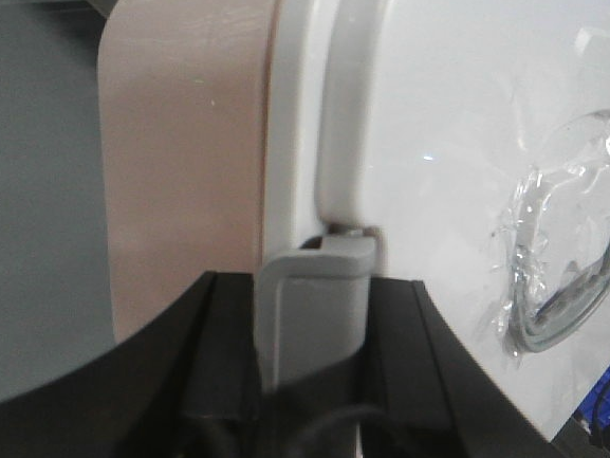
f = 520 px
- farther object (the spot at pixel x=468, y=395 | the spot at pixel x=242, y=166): The spot at pixel x=242, y=166
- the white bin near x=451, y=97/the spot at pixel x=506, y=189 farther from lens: The spot at pixel x=506, y=189
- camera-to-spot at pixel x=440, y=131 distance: 0.121 metres
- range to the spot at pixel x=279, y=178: 0.103 metres
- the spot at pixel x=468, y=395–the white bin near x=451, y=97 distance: 0.070 metres
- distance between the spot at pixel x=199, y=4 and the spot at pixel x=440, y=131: 0.060 metres
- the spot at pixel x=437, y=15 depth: 0.107 metres
